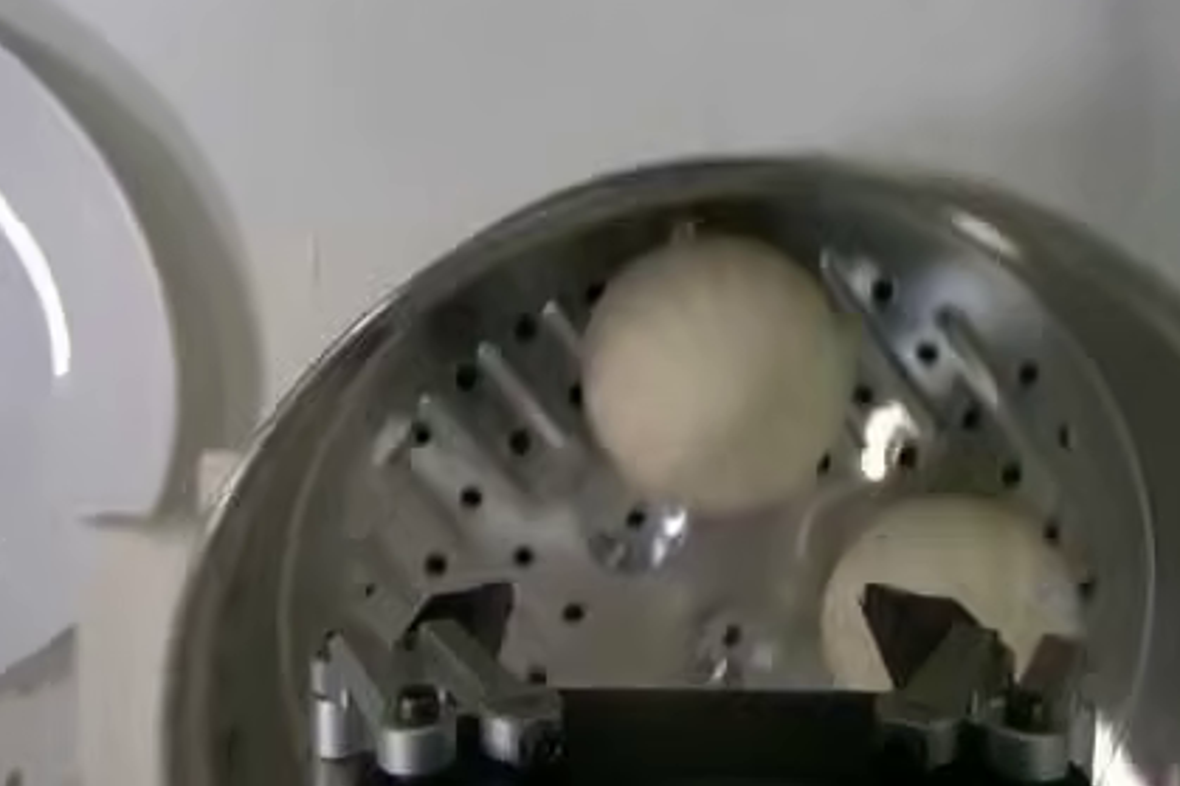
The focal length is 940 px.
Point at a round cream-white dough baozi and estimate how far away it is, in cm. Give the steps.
Pixel: (722, 364)
Opposite edges: (718, 238), (718, 511)
Size in pixels = 511 - 238 = 273 px
Actual size ≈ 7.4 cm
Depth = focal length * actual size / size in pixels = 940 * 7.4 / 273 = 25.5 cm
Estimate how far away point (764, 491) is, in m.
0.251
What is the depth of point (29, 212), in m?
0.388
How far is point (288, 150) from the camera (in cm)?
40.0
